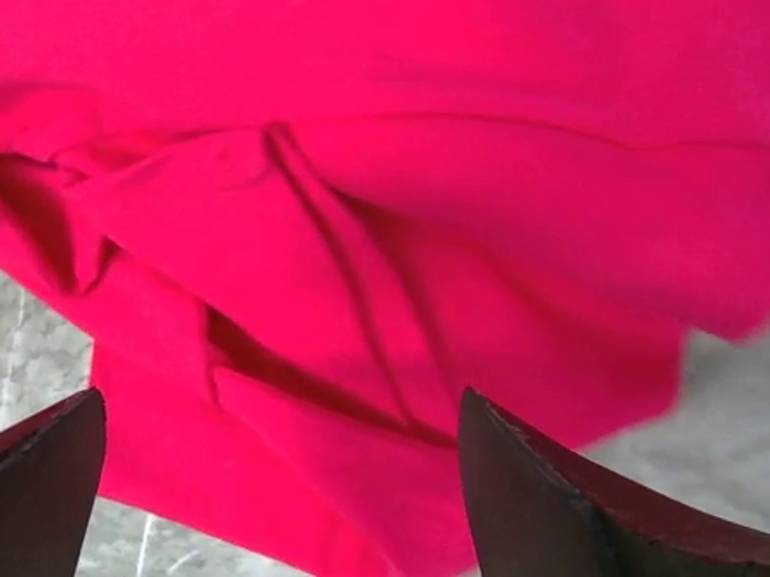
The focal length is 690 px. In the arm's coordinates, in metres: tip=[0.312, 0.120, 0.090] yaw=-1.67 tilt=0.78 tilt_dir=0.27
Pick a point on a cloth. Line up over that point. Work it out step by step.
Cloth: pixel (341, 169)
Going straight down, the gripper lands at: (348, 359)
Error right in the picture ≈ 0.003 m
Error up in the picture ≈ 0.053 m
Picture right, in the arm's axes = (cos(yaw), sin(yaw)) = (cos(-1.67), sin(-1.67)) = (-0.099, -0.995)
Picture up, in the arm's axes = (-sin(yaw), cos(yaw)) = (0.995, -0.099)
Move = error right × picture right + error up × picture up = 0.003 × (-0.099, -0.995) + 0.053 × (0.995, -0.099) = (0.052, -0.008) m
Goal = tip + move = (0.312, 0.120) + (0.052, -0.008) = (0.364, 0.112) m
Length of the move = √(0.052² + (-0.008)²) = 0.053 m
Lined up before moving (within 0.02 m)? 0.053 ≥ 0.02, so no
